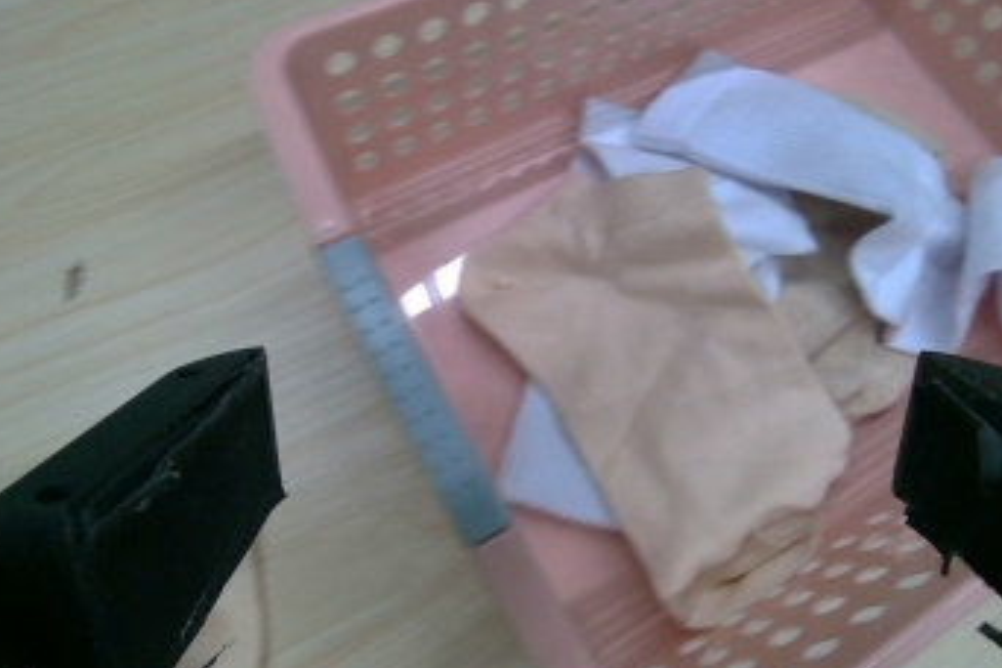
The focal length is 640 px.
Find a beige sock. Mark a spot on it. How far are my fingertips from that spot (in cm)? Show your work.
Where the fingertips would meet: at (581, 379), depth ≈ 11.4 cm
Beige sock: at (610, 291), depth ≈ 21.6 cm
Ahead = object depth - fingertip depth = 21.6 - 11.4 = 10.2 cm
Right of the fingertips ≈ 1.9 cm
Down from the fingertips ≈ -2.3 cm
Straight-line distance = sqrt(ahead^2 + right^2 + down^2) = sqrt(10.2^2 + 1.9^2 + (-2.3)^2) = 10.6 cm
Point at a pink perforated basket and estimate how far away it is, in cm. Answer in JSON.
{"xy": [420, 89], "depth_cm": 21.4}
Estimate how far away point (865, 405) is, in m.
0.229
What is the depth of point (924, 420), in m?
0.086
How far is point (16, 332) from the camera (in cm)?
22.3
